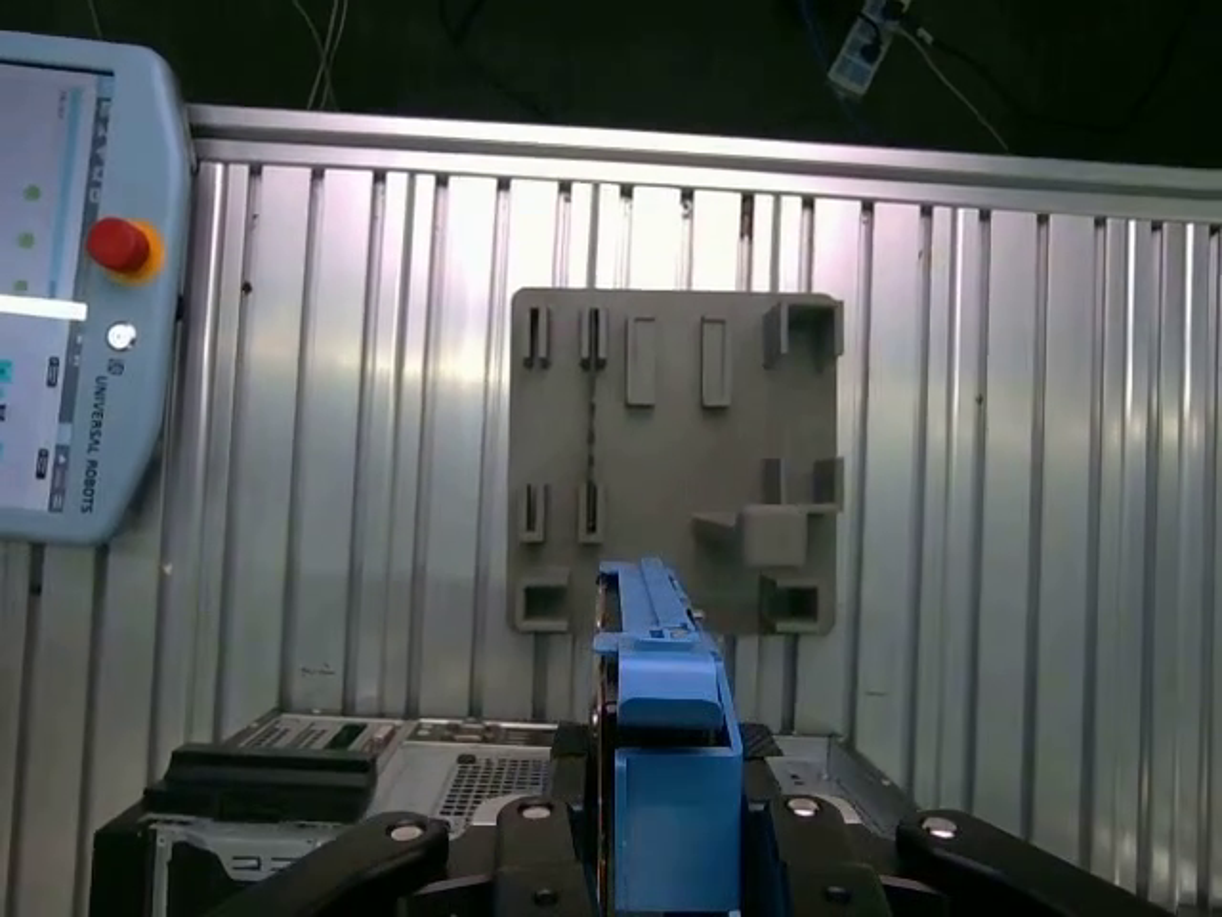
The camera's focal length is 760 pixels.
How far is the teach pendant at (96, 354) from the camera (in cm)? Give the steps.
Real size: about 29.5 cm
Opposite edges: (96, 42), (96, 543)
Size in the image = 543 - 42 = 501 px
Distance from the camera = focal length * real size / size in the image = 760 * 29.5 / 501 = 44.8 cm
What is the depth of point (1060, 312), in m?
0.502
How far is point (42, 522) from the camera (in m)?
0.437
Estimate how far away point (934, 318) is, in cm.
49.8
